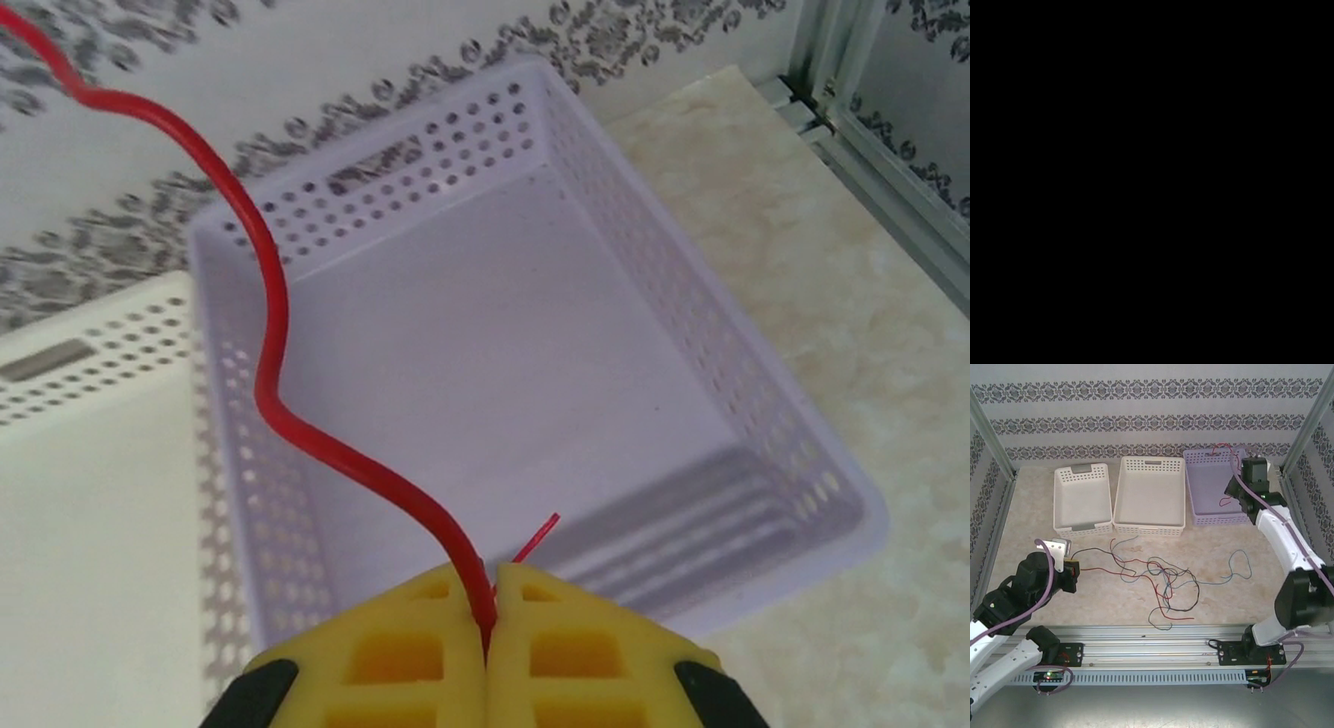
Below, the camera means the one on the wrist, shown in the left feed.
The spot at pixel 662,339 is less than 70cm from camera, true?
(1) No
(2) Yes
(2)
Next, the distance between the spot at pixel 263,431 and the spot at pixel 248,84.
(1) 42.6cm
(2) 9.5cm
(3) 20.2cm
(3)
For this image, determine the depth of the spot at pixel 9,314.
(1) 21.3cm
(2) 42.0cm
(2)
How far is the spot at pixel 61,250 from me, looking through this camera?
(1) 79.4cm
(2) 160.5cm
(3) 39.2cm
(3)
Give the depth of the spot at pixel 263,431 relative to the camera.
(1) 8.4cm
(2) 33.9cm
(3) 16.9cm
(2)
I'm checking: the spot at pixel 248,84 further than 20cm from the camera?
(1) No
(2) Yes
(2)
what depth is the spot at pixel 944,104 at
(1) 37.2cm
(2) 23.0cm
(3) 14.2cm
(1)
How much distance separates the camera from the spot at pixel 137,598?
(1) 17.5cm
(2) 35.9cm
(2)
